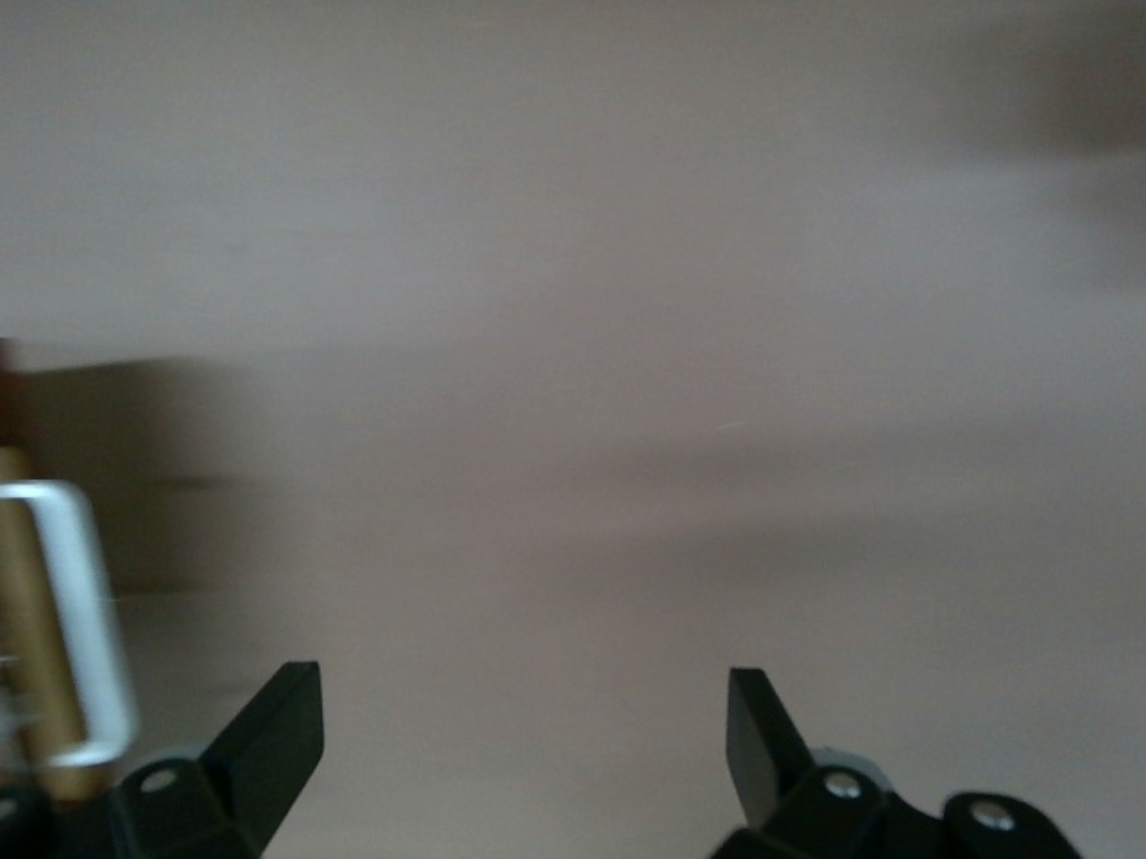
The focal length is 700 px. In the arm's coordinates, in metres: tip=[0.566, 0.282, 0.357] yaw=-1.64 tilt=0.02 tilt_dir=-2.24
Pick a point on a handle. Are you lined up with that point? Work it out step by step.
Handle: pixel (61, 510)
Going straight down, the gripper lands at: (548, 449)
Offset right in the picture ≈ -0.265 m
Offset up in the picture ≈ -0.006 m
Picture right, in the arm's axes = (cos(yaw), sin(yaw)) = (cos(-1.64), sin(-1.64)) = (-0.069, -0.998)
Picture up, in the arm's axes = (-sin(yaw), cos(yaw)) = (0.998, -0.069)
Move = offset right · picture right + offset up · picture up = -0.265 · (-0.069, -0.998) + (-0.006) · (0.998, -0.069) = (0.012, 0.265) m
Goal = tip + move = (0.566, 0.282) + (0.012, 0.265) = (0.578, 0.547) m
Length of the move = √(0.012² + 0.265²) = 0.265 m
Lined up (within 0.02 m)? 0.265 ≥ 0.02, so no
